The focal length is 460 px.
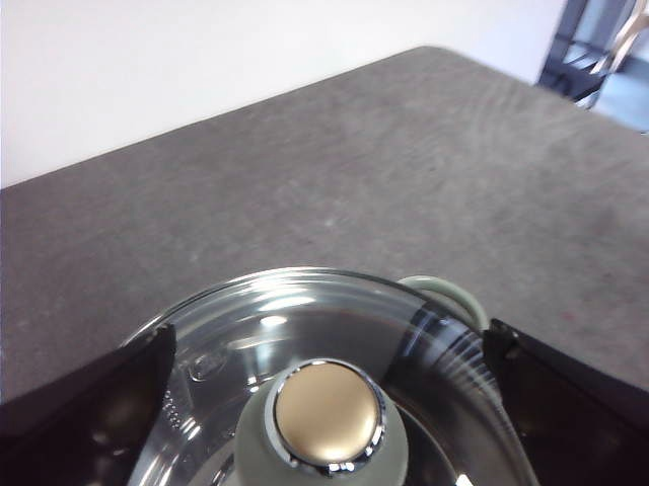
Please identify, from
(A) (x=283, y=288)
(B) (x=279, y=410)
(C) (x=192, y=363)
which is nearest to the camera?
(B) (x=279, y=410)

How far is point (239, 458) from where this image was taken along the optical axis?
0.599 feet

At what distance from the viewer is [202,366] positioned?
269mm

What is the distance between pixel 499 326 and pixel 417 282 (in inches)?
7.54

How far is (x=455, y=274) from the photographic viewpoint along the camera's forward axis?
1.611 ft

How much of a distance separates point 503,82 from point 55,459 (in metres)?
0.899

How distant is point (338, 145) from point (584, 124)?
409 mm

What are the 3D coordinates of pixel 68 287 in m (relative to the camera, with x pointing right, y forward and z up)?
(-0.256, 0.449, -0.042)

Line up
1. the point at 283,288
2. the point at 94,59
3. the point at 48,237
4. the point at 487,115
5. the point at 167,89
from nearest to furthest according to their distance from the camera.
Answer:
the point at 283,288 < the point at 48,237 < the point at 94,59 < the point at 167,89 < the point at 487,115

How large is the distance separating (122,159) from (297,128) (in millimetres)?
244

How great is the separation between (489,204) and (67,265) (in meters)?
0.484

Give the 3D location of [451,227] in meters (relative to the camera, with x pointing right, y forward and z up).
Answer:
(0.142, 0.546, 0.020)

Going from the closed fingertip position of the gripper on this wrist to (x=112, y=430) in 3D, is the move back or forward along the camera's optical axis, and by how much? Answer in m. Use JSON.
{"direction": "back", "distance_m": 0.034}

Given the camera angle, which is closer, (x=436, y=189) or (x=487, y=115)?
(x=436, y=189)

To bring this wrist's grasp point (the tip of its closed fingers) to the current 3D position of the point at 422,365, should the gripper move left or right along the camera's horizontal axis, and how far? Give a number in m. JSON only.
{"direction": "right", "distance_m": 0.057}

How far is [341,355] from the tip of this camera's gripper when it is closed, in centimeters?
16.7

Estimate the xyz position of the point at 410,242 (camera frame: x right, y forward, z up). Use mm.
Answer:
(89, 523, 1)

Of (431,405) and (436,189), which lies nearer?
(431,405)

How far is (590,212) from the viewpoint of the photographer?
1.905ft

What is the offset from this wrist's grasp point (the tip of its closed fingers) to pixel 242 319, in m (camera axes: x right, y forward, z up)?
(-0.054, 0.146, -0.019)

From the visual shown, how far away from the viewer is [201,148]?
2.064 ft

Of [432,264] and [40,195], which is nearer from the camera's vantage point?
[432,264]

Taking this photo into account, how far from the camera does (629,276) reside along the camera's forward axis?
50.3 cm

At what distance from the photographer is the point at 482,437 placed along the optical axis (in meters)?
0.269

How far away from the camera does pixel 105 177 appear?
0.573 m

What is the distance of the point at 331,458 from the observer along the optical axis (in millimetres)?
164

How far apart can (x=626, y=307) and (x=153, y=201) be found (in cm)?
52.8
